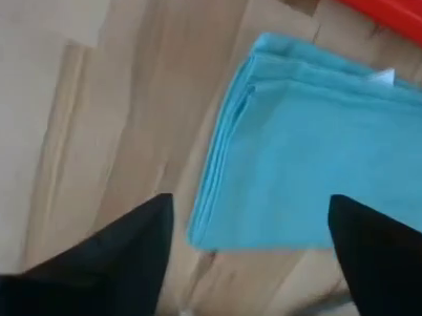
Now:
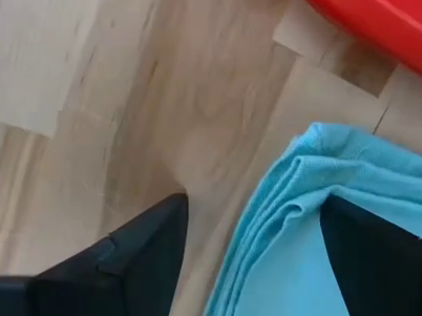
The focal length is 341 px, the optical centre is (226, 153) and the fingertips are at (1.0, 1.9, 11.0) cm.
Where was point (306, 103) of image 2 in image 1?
[261, 19]
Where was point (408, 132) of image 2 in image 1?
[339, 43]
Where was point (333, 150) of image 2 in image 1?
[278, 51]
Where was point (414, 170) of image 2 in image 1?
[340, 68]
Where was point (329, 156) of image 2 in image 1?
[275, 55]
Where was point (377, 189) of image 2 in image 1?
[314, 81]
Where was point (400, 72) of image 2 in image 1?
out of view
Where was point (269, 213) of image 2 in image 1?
[243, 94]
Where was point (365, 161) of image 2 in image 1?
[303, 60]
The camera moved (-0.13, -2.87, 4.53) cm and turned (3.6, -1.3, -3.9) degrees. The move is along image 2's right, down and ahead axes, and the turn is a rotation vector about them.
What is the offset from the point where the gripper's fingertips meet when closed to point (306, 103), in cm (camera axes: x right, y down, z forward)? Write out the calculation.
Same point in image 1: (261, 19)
Lens distortion: small
With the camera's turn undone = (261, 19) rotated by (-3.6, 1.3, 3.9) degrees = (276, 46)
Shift in y = 46 - 103 = -57 px
Pixels from centre = 46 - 153 = -107 px
Depth = (focal length * move down - pixels from centre * move ahead) / shift = (341 * (-2.87) - (-107) * 4.53) / (-57) = (-978.67 - (-484.71)) / (-57) = -493.96 / (-57) = 8.7 cm
Right of the camera = (x - centre x) * depth / focal length = (306 - 226) * 8.7 / 341 = 2.0 cm
Down from the camera = (y - centre y) * depth / focal length = (103 - 153) * 8.7 / 341 = -1.3 cm
From the fingertips = (right, down, depth) - fingertips = (2.0, -1.3, 8.7) - (1.0, 1.9, 11.0) = (1.0, -3.2, -2.3) cm
Would the fingertips close on that exact spot? no
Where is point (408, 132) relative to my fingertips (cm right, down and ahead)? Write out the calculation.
Same point in image 1: (339, 43)
Lens distortion: small
With the camera's turn undone = (339, 43) rotated by (-3.6, 1.3, 3.9) degrees = (352, 73)
Shift in y = 73 - 132 = -59 px
Pixels from centre = 73 - 153 = -80 px
Depth = (focal length * move down - pixels from centre * move ahead) / shift = (341 * (-2.87) - (-80) * 4.53) / (-59) = (-978.67 - (-362.4)) / (-59) = -616.27 / (-59) = 10.4 cm
Right of the camera = (x - centre x) * depth / focal length = (408 - 226) * 10.4 / 341 = 5.6 cm
Down from the camera = (y - centre y) * depth / focal length = (132 - 153) * 10.4 / 341 = -0.6 cm
From the fingertips = (right, down, depth) - fingertips = (5.6, -0.6, 10.4) - (1.0, 1.9, 11.0) = (4.6, -2.5, -0.6) cm
Would the fingertips close on that exact spot? no
